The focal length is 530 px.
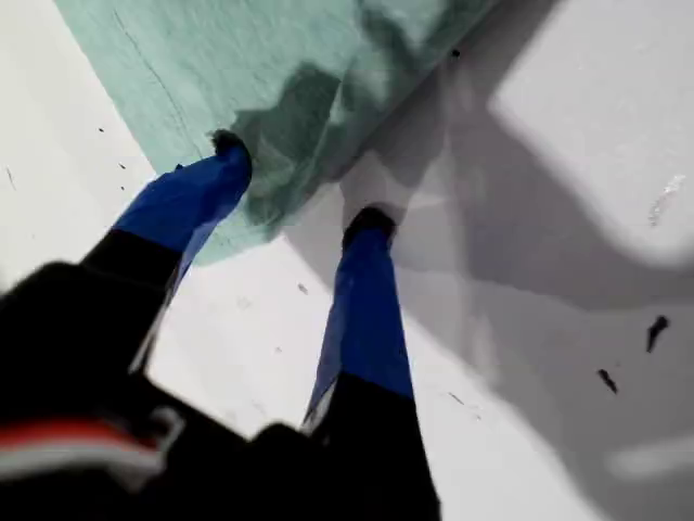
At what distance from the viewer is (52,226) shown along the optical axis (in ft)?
0.78

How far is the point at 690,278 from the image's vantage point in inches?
4.44

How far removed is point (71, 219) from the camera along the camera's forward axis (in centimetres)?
22.8

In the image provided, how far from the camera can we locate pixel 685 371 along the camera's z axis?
0.12 meters
